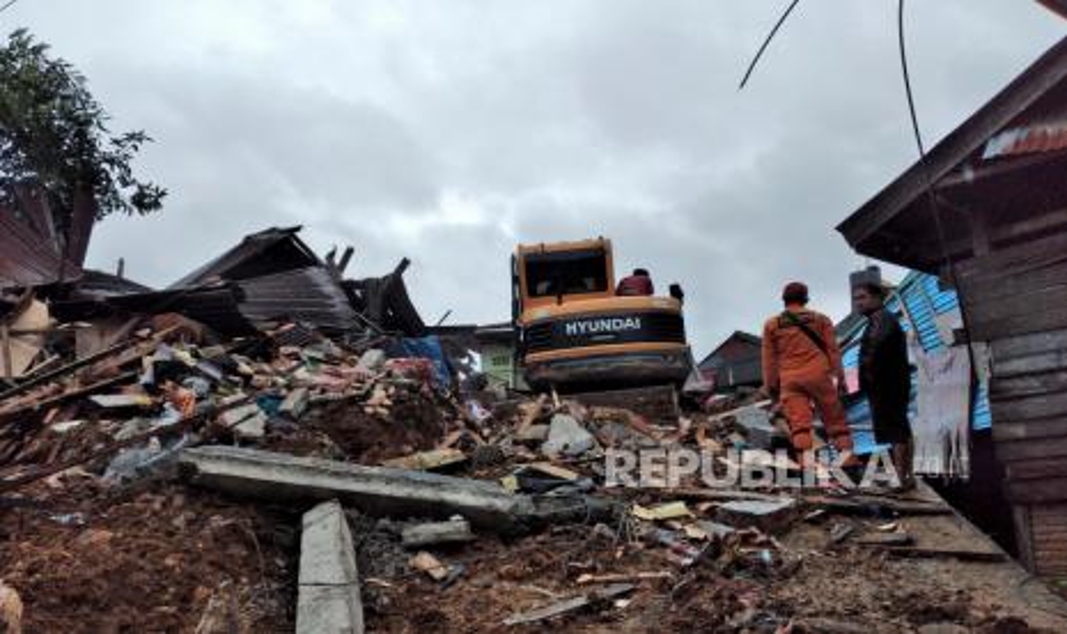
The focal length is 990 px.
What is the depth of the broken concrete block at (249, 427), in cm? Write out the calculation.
Edge pixels: (234, 427), (265, 427)
Actual size ≈ 27.0 cm
Size in pixels = 265 - 234 = 31 px
Depth = focal length × actual size / size in pixels = 990 × 27.0 / 31 = 862.3 cm
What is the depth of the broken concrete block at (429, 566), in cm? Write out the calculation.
Edge pixels: (413, 555), (448, 576)
Actual size ≈ 25.0 cm
Size in pixels = √((448 - 413)² + (576 - 555)²) = 41 px
Depth = focal length × actual size / size in pixels = 990 × 25.0 / 41 = 603.7 cm
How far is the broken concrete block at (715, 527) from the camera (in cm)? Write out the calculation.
Edge pixels: (695, 522), (735, 534)
Actual size ≈ 28.1 cm
Size in pixels = √((735 - 695)² + (534 - 522)²) = 42 px
Depth = focal length × actual size / size in pixels = 990 × 28.1 / 42 = 662.4 cm
